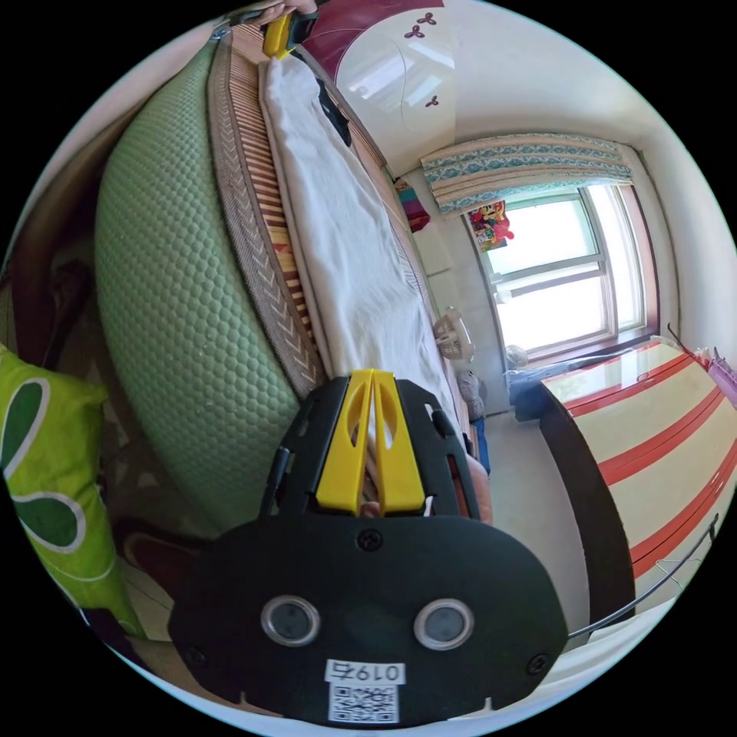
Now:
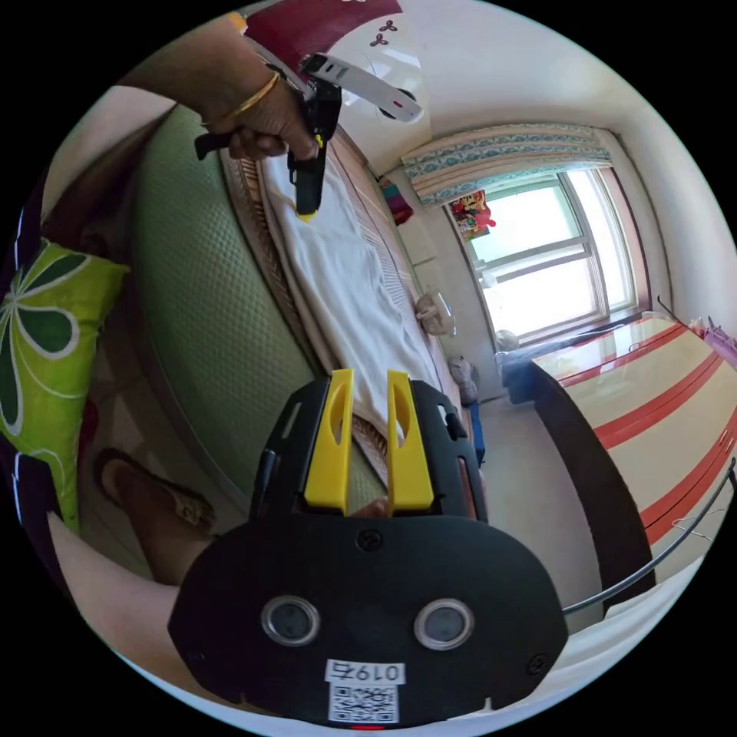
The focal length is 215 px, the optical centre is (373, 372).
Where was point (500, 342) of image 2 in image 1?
[510, 358]
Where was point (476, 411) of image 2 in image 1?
[482, 428]
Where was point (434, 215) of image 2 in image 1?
[452, 223]
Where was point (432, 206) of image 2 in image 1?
[451, 214]
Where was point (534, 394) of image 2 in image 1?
[539, 413]
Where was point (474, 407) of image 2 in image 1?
[480, 423]
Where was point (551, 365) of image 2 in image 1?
[559, 388]
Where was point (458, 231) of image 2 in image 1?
[475, 241]
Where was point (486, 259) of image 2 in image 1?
[501, 272]
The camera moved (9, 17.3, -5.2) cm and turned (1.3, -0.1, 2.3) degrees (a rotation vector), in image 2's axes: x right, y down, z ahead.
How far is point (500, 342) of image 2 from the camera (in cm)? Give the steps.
Match in image 1: (510, 358)
Lens distortion: too large to triangulate
Estimated depth ≈ 228.7 cm
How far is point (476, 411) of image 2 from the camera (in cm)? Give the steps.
Match in image 1: (482, 428)
Lens distortion: too large to triangulate
Estimated depth ≈ 211.4 cm
